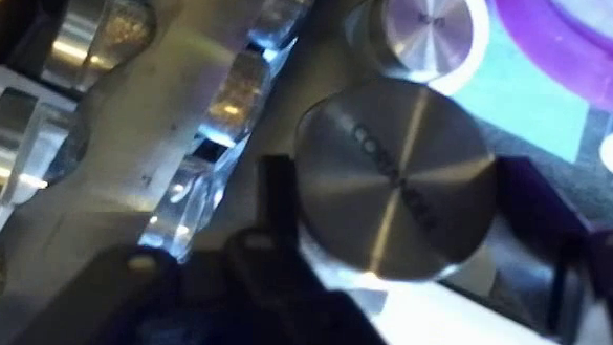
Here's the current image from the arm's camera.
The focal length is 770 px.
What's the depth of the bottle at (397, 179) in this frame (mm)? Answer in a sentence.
The camera is separated from the bottle at (397, 179) by 153 mm.

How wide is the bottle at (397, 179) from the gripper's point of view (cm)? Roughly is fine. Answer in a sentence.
A grasp on the bottle at (397, 179) requires a jaw opening of about 4 cm.

